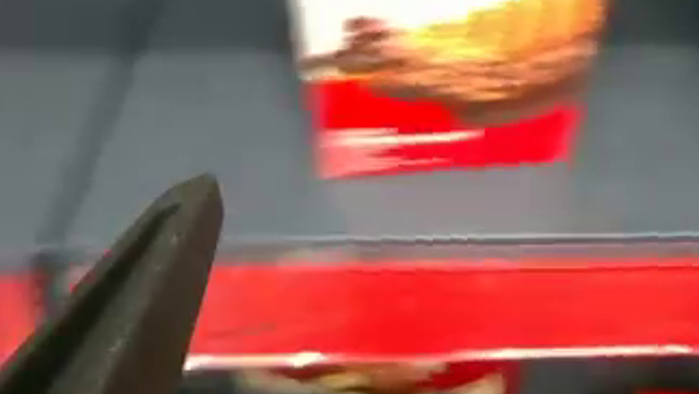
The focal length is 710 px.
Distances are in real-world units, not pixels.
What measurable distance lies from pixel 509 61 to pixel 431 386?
42.0 centimetres

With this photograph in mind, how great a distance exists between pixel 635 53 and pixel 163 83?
0.22m

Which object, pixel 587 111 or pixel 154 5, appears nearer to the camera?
pixel 587 111

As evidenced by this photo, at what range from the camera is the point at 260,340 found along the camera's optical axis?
0.28 metres

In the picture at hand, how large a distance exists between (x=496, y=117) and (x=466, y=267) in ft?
0.19

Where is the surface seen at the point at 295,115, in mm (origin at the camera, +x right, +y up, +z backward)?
(-22, 35, -317)

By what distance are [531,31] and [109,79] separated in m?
0.20

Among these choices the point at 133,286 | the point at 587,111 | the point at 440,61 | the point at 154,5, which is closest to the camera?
the point at 133,286

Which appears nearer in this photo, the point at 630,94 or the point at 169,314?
the point at 169,314

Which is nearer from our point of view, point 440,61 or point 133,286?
point 133,286

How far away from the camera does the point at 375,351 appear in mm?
274

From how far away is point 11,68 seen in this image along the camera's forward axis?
0.36m

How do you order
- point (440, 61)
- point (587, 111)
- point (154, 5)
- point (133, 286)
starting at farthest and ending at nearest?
1. point (154, 5)
2. point (587, 111)
3. point (440, 61)
4. point (133, 286)

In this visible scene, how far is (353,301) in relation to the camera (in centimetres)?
26.6

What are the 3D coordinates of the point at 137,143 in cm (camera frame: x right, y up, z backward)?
(-8.7, 2.2, -31.3)

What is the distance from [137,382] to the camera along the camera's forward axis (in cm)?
9.1

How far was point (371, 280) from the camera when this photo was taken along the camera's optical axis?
0.860 feet

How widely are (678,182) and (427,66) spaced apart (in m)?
0.12

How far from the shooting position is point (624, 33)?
342 millimetres

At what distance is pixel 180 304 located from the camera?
106mm

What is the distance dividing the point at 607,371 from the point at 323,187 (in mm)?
460

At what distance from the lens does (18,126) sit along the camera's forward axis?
0.33 metres

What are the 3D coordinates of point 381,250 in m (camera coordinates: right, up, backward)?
(0.013, -0.020, -0.264)
